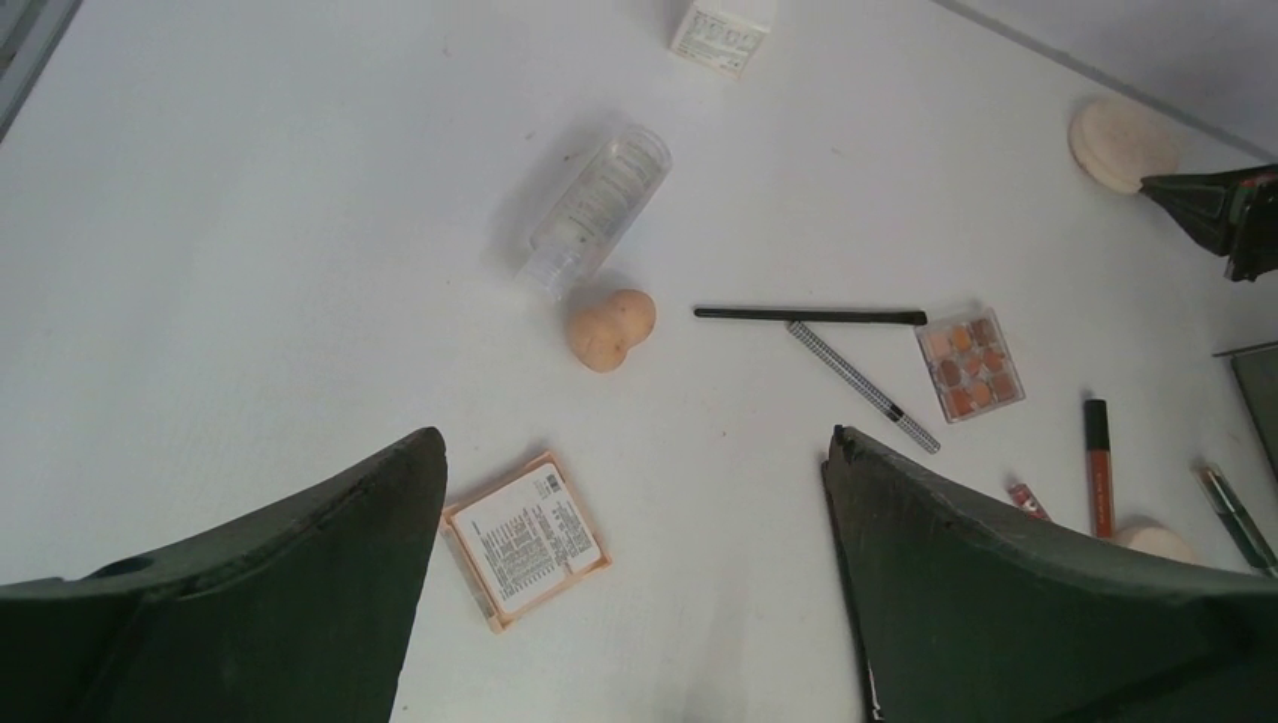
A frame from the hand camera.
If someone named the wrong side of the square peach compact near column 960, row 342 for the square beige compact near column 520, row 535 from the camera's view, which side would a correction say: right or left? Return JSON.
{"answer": "left"}
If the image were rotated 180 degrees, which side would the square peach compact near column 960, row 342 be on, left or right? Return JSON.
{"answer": "left"}
